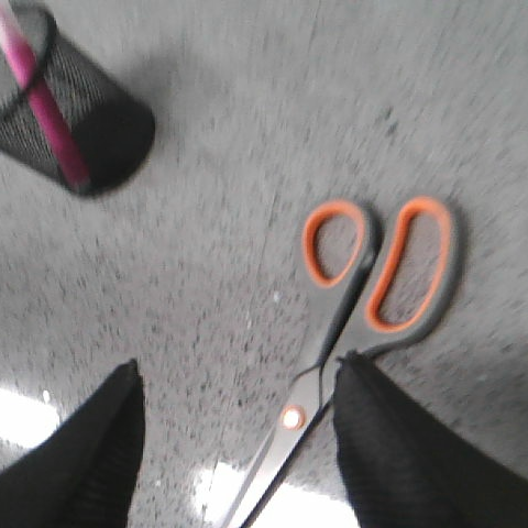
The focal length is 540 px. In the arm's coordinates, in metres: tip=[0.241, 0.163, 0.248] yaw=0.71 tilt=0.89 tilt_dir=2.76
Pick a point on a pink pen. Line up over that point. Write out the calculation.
Pink pen: at (26, 57)
Spot straight below the gripper: (408, 434)
Gap right in the picture ≈ -0.146 m
Gap up in the picture ≈ 0.195 m
Picture right, in the arm's axes = (cos(yaw), sin(yaw)) = (cos(0.71), sin(0.71)) = (0.758, 0.652)
Picture up, in the arm's axes = (-sin(yaw), cos(yaw)) = (-0.652, 0.758)
Move = gap right × picture right + gap up × picture up = -0.146 × (0.758, 0.652) + 0.195 × (-0.652, 0.758) = (-0.238, 0.053) m
Goal = tip + move = (0.241, 0.163) + (-0.238, 0.053) = (0.003, 0.216) m
Length of the move = √((-0.238)² + 0.053²) = 0.244 m
Lined up before the move (within 0.02 m)? 0.244 ≥ 0.02, so no
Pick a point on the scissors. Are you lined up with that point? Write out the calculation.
Scissors: at (344, 323)
Spot straight below the gripper: (408, 434)
Gap right in the picture ≈ -0.019 m
Gap up in the picture ≈ 0.049 m
Picture right, in the arm's axes = (cos(yaw), sin(yaw)) = (cos(0.71), sin(0.71)) = (0.758, 0.652)
Picture up, in the arm's axes = (-sin(yaw), cos(yaw)) = (-0.652, 0.758)
Move = gap right × picture right + gap up × picture up = -0.019 × (0.758, 0.652) + 0.049 × (-0.652, 0.758) = (-0.046, 0.025) m
Goal = tip + move = (0.241, 0.163) + (-0.046, 0.025) = (0.195, 0.188) m
Length of the move = √((-0.046)² + 0.025²) = 0.052 m
Lined up (within 0.02 m)? 0.052 ≥ 0.02, so no
